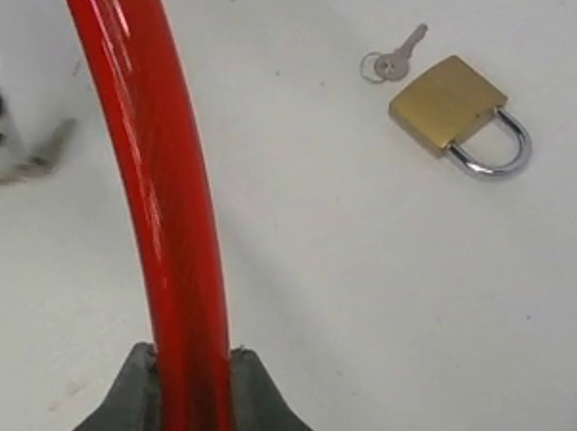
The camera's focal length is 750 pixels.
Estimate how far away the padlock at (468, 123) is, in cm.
39.2
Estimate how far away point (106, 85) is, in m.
0.106
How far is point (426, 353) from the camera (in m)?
0.355
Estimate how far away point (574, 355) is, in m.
0.343
